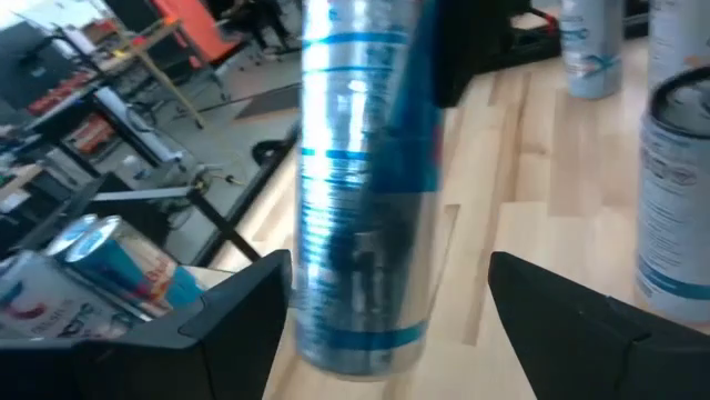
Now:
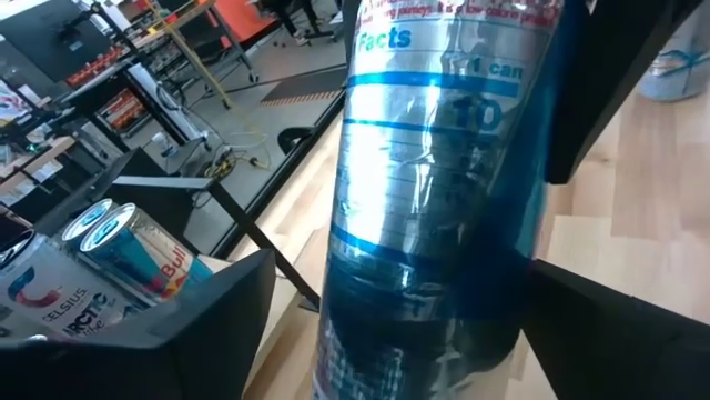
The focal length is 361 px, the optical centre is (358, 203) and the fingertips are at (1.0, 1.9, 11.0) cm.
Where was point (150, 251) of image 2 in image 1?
[134, 259]
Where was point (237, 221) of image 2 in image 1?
[219, 227]
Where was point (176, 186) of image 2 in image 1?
[158, 196]
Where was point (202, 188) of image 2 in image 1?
[182, 198]
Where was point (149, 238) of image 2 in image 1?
[133, 246]
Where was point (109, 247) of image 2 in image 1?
[95, 256]
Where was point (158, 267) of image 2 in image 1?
[142, 273]
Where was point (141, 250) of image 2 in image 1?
[126, 258]
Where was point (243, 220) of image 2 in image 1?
[224, 226]
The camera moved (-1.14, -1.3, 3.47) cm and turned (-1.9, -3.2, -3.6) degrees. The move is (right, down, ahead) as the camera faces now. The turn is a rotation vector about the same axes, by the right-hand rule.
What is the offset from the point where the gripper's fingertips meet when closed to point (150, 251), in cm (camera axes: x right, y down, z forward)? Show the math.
Match in image 1: (134, 259)
Lens distortion: small
Without the rotation = (134, 259) rotated by (1.9, 3.2, 3.6) degrees = (159, 232)
Disparity in y = 232 - 251 = -19 px
Pixels from centre = 232 - 203 = 29 px
Depth = (focal length * move down - pixels from centre * move ahead) / disparity = (361 * (-1.3) - 29 * 3.47) / (-19) = (-469.3 - 100.63) / (-19) = -569.93 / (-19) = 30.0 cm
Right of the camera: about -17.5 cm
Down from the camera: about 4.1 cm
From the fingertips = (right, down, depth) - fingertips = (-17.5, 4.1, 30.0) - (1.0, 1.9, 11.0) = (-18.5, 2.2, 19.0) cm
If I closed now, would that point be between the fingertips? no
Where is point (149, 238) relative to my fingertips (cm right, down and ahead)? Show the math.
Match in image 1: (133, 246)
Lens distortion: small
Without the rotation = (133, 246) rotated by (1.9, 3.2, 3.6) degrees = (159, 220)
Disparity in y = 220 - 238 = -18 px
Pixels from centre = 220 - 203 = 17 px
Depth = (focal length * move down - pixels from centre * move ahead) / disparity = (361 * (-1.3) - 17 * 3.47) / (-18) = (-469.3 - 58.99) / (-18) = -528.29 / (-18) = 29.3 cm
Right of the camera = (x - centre x) * depth / focal length = (149 - 358) * 29.3 / 361 = -17.0 cm
Down from the camera = (y - centre y) * depth / focal length = (238 - 203) * 29.3 / 361 = 2.8 cm
From the fingertips = (right, down, depth) - fingertips = (-17.0, 2.8, 29.3) - (1.0, 1.9, 11.0) = (-18.0, 0.9, 18.3) cm
If I closed now, would that point be between the fingertips? no
